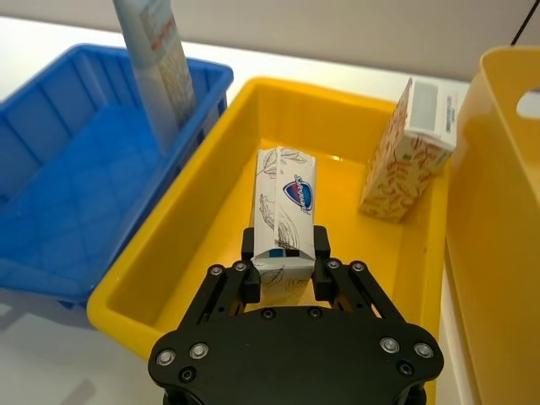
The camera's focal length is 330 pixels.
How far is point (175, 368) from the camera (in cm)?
10.0
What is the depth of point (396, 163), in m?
0.23
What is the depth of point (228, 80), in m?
0.29
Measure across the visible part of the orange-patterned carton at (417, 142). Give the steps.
Physical size ≈ 10.7 cm
Opposite edges: (383, 219), (442, 88)
Size in pixels = √((442 − 383)² + (219 − 88)²) = 144 px
